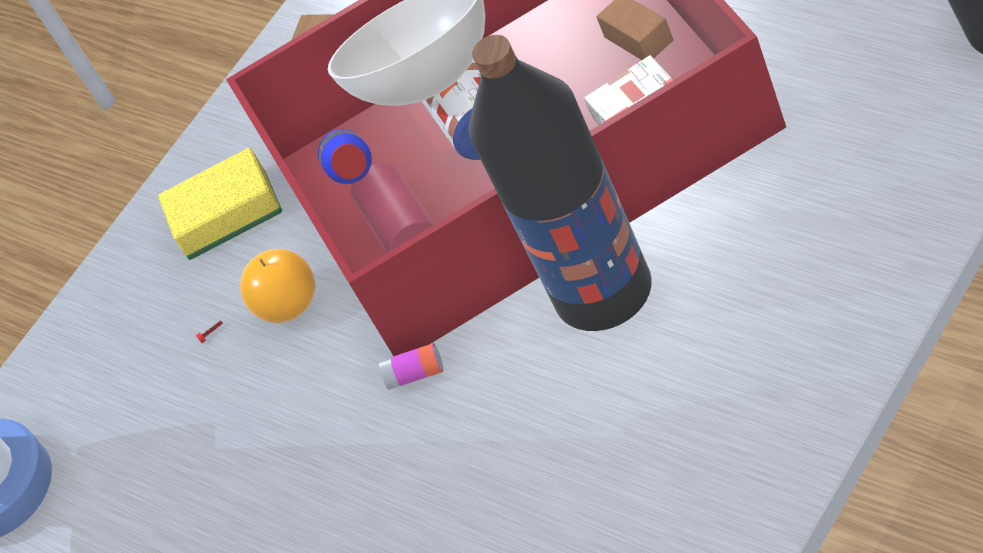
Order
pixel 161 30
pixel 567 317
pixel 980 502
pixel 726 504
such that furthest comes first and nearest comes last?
pixel 161 30 > pixel 980 502 > pixel 567 317 > pixel 726 504

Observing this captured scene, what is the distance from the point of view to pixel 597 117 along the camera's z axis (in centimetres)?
198.5

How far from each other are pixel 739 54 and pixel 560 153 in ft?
0.771

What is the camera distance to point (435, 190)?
2014 millimetres

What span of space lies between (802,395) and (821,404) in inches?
0.72

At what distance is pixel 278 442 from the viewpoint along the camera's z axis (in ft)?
6.230

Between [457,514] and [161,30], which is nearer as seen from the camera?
[457,514]

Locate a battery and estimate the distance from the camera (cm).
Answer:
(411,366), 187.3 cm

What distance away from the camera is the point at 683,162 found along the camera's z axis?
190.3cm

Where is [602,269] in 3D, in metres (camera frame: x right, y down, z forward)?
(0.091, -0.005, 1.803)

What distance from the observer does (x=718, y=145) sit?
190.8 centimetres

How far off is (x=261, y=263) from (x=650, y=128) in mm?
368

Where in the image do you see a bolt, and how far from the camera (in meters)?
[208, 332], 1.993 meters

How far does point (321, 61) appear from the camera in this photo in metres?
2.044

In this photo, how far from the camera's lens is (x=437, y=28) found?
6.647 feet

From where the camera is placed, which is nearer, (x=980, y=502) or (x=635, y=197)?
(x=635, y=197)

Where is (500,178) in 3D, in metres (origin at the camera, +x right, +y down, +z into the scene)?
(0.007, -0.077, 1.719)

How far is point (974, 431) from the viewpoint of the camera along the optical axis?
2792 mm

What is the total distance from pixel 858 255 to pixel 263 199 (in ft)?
1.852
